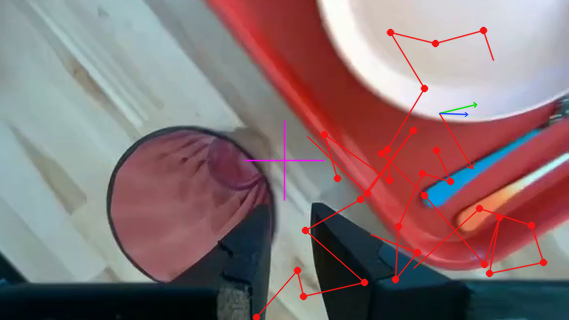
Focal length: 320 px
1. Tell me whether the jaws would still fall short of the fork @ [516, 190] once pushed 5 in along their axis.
yes
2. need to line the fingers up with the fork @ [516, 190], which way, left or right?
Easy: right.
